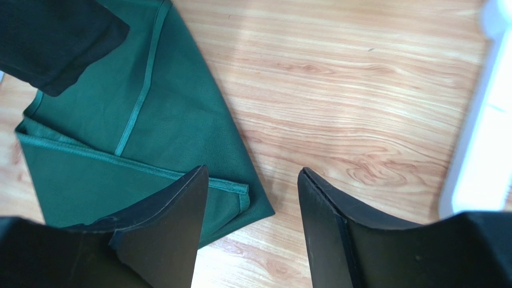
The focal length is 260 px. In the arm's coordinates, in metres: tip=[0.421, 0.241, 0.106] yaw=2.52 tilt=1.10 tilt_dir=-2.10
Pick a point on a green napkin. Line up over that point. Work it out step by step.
Green napkin: at (137, 125)
Spot straight below the gripper: (271, 181)
Error right in the image ≈ -0.139 m
Error up in the image ≈ 0.059 m
Image right, in the arm's axes = (cos(yaw), sin(yaw)) = (cos(2.52), sin(2.52)) = (-0.813, 0.582)
Image up, in the arm's axes = (-sin(yaw), cos(yaw)) = (-0.582, -0.813)
Move = error right × image right + error up × image up = -0.139 × (-0.813, 0.582) + 0.059 × (-0.582, -0.813) = (0.079, -0.129) m
New position = tip + move = (0.421, 0.241) + (0.079, -0.129) = (0.500, 0.112) m
Length of the move = √(0.079² + (-0.129)²) = 0.151 m
Already lined up (within 0.02 m)? 0.151 ≥ 0.02, so no
